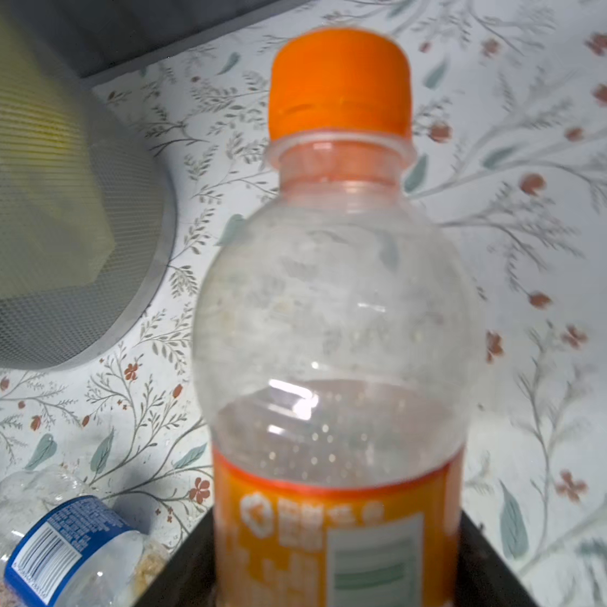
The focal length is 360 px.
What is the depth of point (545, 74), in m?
0.255
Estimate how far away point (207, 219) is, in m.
0.304
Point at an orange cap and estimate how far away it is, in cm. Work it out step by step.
Location: (340, 75)
Opposite edges: (270, 85), (409, 82)
Span in pixels = √((409 − 270)² + (85 − 82)²) = 139 px
True span ≈ 2.9 cm
Depth = focal length × true span / span in pixels = 360 × 2.9 / 139 = 7.5 cm
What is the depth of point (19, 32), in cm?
19.9
